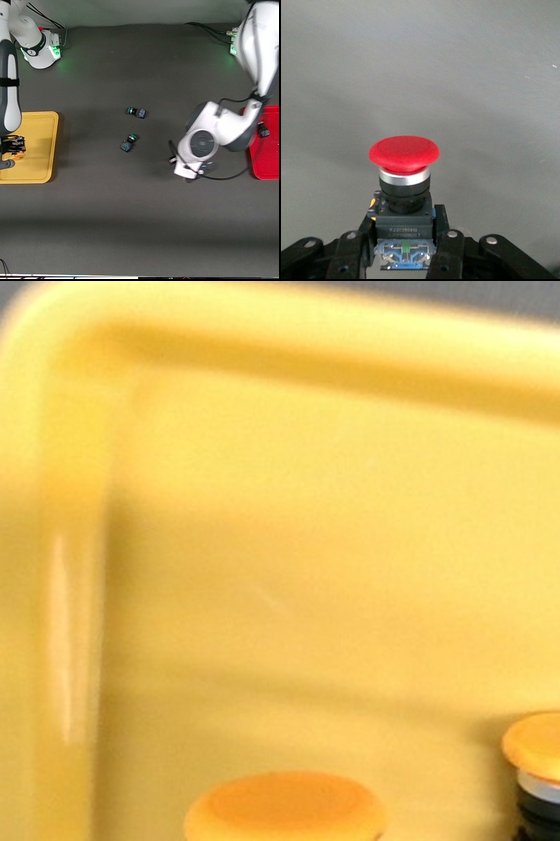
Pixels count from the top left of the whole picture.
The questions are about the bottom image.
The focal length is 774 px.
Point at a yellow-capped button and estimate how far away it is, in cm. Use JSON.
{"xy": [284, 817], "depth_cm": 14.8}
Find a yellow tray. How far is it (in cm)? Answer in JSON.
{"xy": [379, 489], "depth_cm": 23.6}
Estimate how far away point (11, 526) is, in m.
0.219
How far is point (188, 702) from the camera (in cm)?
26.3
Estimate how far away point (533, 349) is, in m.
0.200
